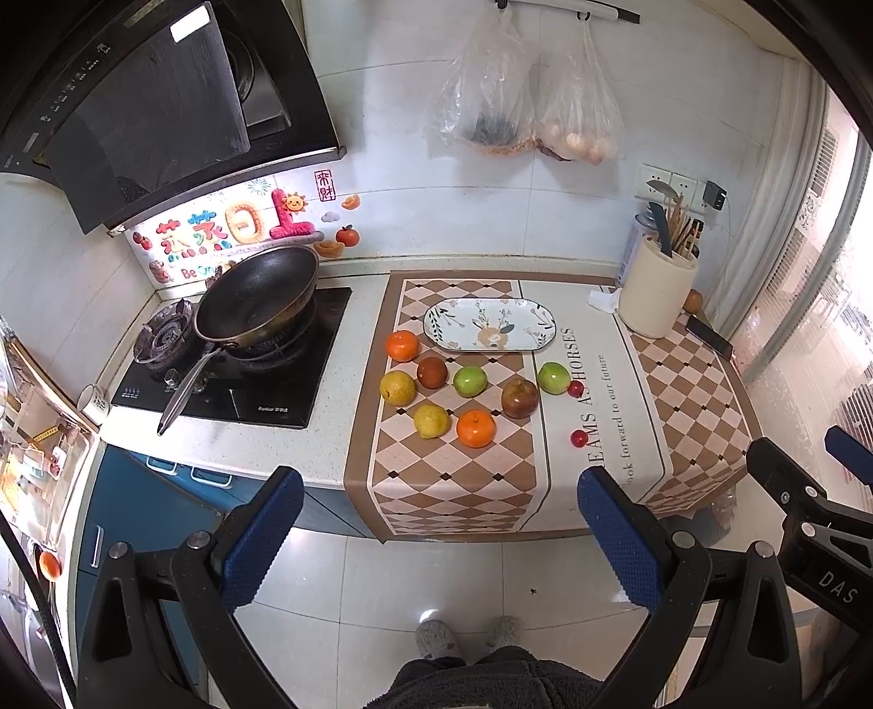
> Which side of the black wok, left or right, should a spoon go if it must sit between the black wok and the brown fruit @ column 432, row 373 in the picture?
right
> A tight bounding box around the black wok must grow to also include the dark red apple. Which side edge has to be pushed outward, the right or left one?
right
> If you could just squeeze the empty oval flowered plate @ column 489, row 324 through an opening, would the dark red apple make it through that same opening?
yes
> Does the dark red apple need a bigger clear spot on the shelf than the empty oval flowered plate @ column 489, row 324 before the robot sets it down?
no
